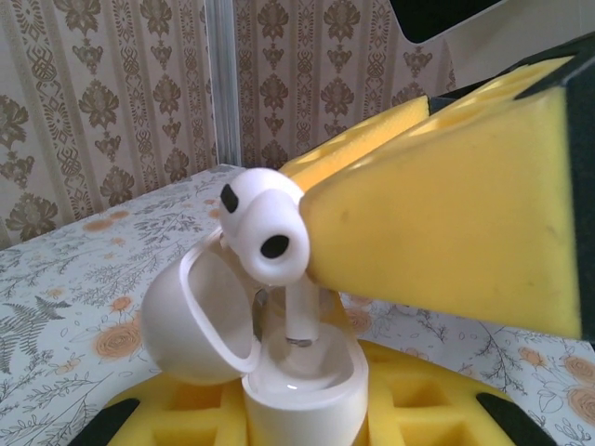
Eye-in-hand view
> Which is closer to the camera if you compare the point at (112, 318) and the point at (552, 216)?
point at (552, 216)
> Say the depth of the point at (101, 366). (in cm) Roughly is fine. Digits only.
30
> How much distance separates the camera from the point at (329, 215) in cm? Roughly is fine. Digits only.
5
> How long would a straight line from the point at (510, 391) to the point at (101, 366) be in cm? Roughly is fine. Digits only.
34
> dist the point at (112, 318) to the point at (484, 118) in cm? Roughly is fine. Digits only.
39
